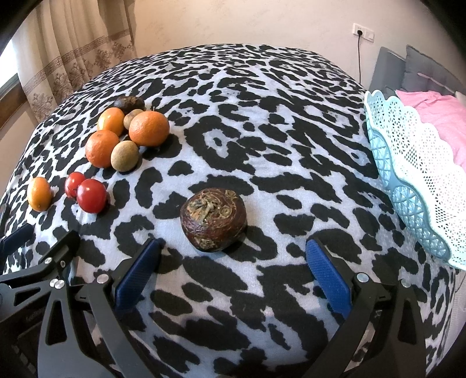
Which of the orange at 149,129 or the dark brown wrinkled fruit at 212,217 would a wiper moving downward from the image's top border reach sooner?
The orange.
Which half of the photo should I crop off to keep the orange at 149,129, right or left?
Right.
